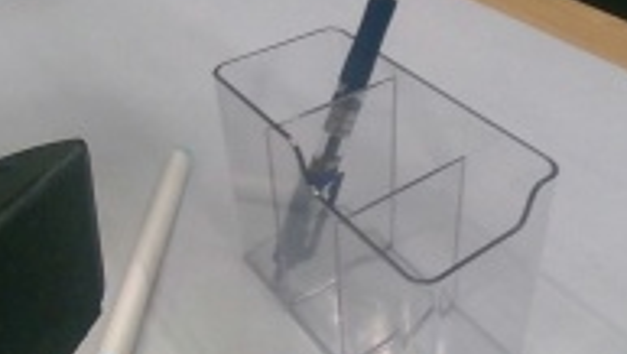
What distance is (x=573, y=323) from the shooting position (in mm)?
299

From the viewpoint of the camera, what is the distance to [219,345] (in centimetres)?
30.0

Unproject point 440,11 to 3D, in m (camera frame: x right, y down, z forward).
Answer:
(0.099, -0.128, 0.533)

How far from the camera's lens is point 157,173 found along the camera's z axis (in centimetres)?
39.0

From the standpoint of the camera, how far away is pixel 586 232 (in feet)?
1.118

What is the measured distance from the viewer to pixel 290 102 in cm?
30.2

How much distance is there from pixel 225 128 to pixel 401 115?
0.232ft

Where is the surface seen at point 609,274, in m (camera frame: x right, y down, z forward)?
(0.136, 0.045, 0.319)

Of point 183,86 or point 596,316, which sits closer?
point 596,316

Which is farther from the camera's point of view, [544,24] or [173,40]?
[544,24]

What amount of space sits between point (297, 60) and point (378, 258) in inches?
4.36

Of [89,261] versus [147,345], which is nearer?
[89,261]

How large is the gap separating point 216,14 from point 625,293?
14.24 inches

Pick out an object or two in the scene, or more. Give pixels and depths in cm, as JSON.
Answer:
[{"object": "organizer", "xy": [440, 228], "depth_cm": 27.2}]

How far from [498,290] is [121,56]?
34.7 centimetres

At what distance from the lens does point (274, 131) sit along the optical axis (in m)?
0.246

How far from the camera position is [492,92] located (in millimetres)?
441

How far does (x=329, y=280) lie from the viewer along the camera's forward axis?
25.6 cm
